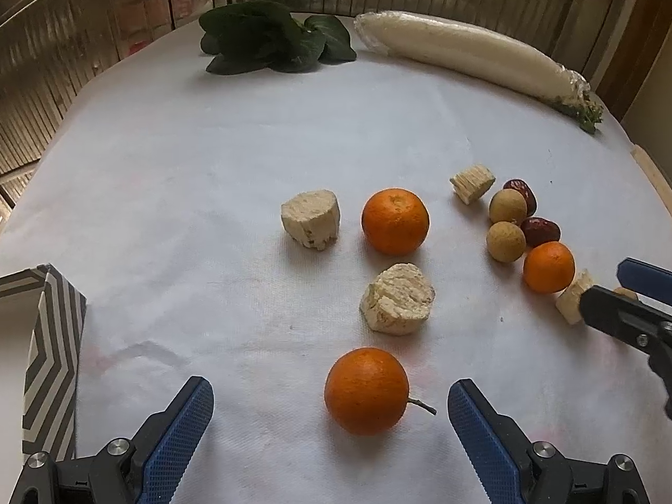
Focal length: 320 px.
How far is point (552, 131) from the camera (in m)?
0.25
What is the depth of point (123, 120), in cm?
21.9
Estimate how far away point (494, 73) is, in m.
0.27
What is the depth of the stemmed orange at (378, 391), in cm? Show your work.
Real size ≈ 3.0 cm
Edge pixels: (335, 422), (405, 372)
Apparent size = √((405 - 335)² + (422 - 372)²) = 86 px
Depth = focal length · real size / apparent size = 320 · 3.0 / 86 = 11.2 cm
